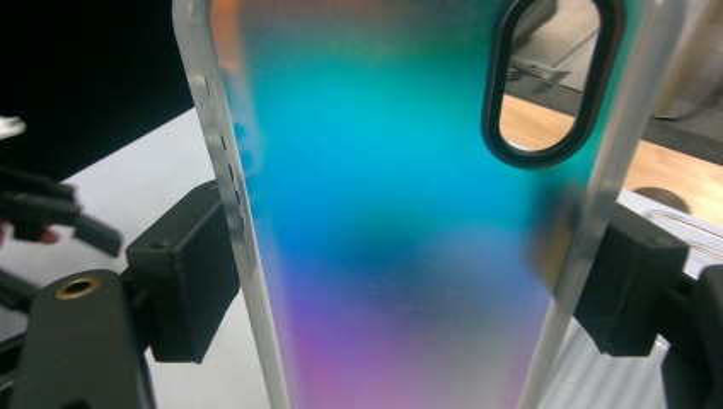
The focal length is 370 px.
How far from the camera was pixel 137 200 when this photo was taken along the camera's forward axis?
0.440 m

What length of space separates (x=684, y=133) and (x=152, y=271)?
170.9 centimetres

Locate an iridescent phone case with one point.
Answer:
(410,222)

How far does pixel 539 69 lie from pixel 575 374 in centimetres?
170.1

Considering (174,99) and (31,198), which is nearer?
(31,198)

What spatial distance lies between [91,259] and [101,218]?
2.34 inches

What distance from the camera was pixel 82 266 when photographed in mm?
384

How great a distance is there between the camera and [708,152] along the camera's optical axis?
1.222 m

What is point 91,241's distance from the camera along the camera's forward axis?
29.9cm

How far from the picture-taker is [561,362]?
0.826 feet

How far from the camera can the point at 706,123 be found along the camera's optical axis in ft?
4.260

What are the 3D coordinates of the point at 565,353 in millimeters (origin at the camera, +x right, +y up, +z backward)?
(141, -104, -255)

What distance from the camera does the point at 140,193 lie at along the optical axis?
0.446m

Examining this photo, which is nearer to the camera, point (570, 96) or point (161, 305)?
point (161, 305)

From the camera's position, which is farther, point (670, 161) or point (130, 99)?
point (130, 99)

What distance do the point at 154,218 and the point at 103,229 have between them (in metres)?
0.115

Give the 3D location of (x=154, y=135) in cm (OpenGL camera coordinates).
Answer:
(-29.4, 9.8, -52.5)

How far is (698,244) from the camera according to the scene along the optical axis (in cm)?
29.0
